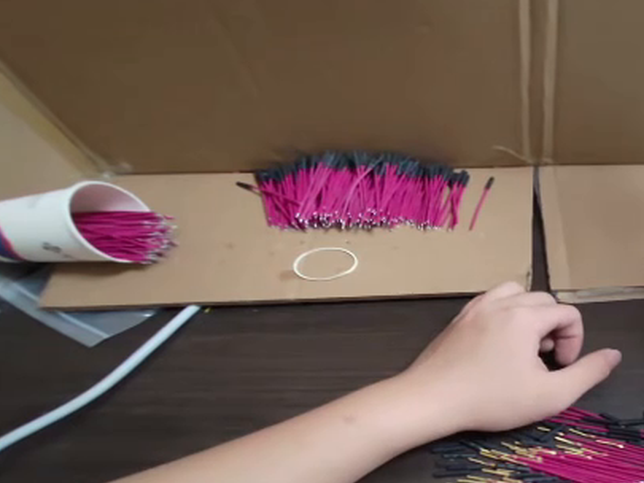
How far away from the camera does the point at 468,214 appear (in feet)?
1.454

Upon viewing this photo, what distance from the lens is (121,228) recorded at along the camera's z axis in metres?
0.499

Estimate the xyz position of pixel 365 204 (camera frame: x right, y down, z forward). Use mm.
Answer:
(34, -41, 460)

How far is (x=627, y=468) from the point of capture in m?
0.227

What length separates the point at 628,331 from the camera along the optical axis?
1.019ft

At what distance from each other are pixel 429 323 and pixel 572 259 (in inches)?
5.31

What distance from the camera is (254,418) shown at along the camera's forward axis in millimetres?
363

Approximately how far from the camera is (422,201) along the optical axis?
463mm

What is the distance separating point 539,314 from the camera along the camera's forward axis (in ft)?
0.909

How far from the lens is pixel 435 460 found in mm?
277

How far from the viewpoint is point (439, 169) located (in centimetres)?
48.4

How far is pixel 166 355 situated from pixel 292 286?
10.4 centimetres

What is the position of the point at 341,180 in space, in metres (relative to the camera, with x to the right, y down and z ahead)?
(0.018, -0.068, 0.488)

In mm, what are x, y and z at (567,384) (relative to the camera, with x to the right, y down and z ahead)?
(126, 101, 250)

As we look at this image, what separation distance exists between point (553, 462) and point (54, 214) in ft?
1.291
